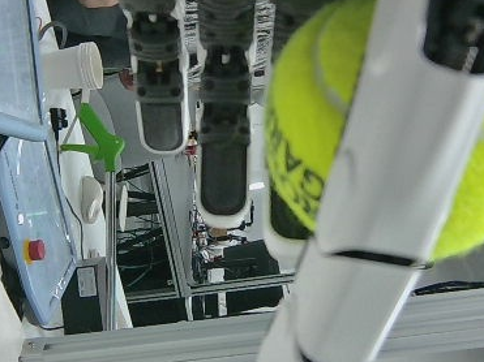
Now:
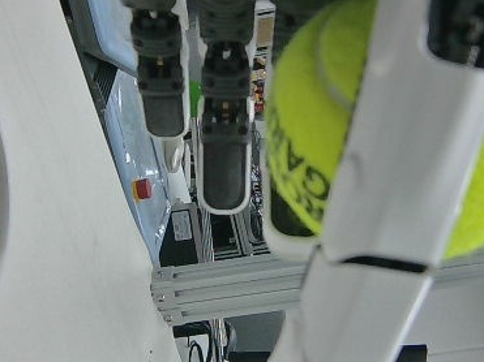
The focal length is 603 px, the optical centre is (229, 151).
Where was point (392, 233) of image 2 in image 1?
moved
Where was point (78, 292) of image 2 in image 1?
out of view
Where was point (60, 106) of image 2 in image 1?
out of view
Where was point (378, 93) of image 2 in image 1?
moved
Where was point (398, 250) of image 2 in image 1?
moved
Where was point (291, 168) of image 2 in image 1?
moved
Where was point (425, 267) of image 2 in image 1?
on the gripper
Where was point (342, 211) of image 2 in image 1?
moved
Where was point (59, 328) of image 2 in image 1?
out of view
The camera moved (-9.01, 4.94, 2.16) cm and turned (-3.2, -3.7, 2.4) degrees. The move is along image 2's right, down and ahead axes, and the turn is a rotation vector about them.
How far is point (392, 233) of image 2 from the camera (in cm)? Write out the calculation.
Match in image 1: it moved, so can't triangulate
Estimated depth ≈ 8.0 cm
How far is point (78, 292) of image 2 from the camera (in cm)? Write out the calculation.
Match in image 1: out of view, so can't triangulate
Estimated depth ≈ 46.4 cm
